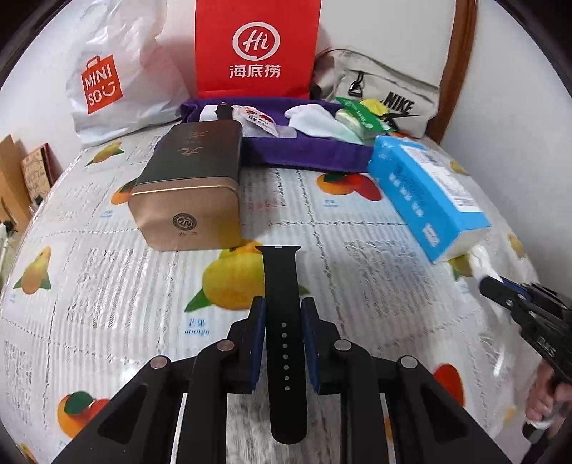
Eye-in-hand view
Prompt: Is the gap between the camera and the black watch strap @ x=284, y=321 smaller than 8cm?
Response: no

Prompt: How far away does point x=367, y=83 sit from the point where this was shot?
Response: 34.2cm

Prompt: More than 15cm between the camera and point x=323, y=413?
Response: no

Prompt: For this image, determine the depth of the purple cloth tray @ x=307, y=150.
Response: 23.3cm

